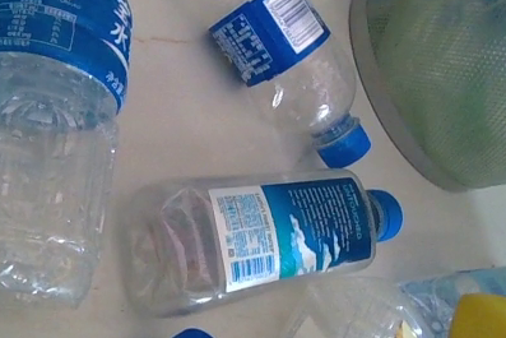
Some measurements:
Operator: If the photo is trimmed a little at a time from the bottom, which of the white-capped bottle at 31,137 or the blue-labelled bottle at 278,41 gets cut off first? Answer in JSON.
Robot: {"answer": "the white-capped bottle"}
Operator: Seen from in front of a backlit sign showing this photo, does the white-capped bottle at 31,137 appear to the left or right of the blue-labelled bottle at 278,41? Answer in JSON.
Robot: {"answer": "left"}
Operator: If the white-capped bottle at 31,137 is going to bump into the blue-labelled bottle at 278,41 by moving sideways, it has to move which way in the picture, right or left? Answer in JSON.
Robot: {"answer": "right"}
